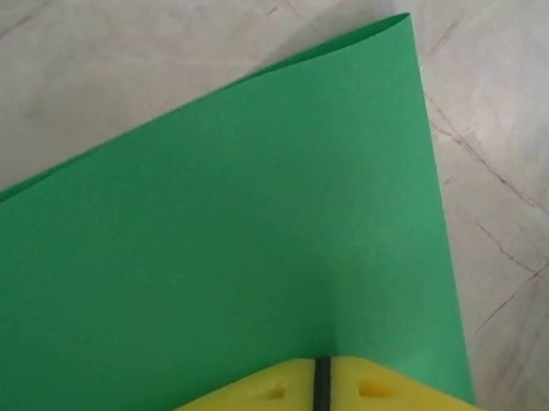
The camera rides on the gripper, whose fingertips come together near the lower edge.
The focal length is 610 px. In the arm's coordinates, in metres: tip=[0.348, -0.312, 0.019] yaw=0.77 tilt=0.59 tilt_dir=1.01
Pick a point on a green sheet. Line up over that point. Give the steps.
Green sheet: pixel (155, 266)
Going straight down, the gripper lands at: (319, 389)
Gap right in the picture ≈ -0.022 m
Gap up in the picture ≈ 0.029 m
Picture right, in the arm's axes = (cos(yaw), sin(yaw)) = (cos(0.77), sin(0.77)) = (0.718, 0.696)
Picture up, in the arm's axes = (-sin(yaw), cos(yaw)) = (-0.696, 0.718)
Move = gap right × picture right + gap up × picture up = -0.022 × (0.718, 0.696) + 0.029 × (-0.696, 0.718) = (-0.036, 0.006) m
New position = tip + move = (0.348, -0.312) + (-0.036, 0.006) = (0.312, -0.306) m
Distance to move = √((-0.036)² + 0.006²) = 0.036 m
Lined up before moving (within 0.02 m)? 0.036 ≥ 0.02, so no
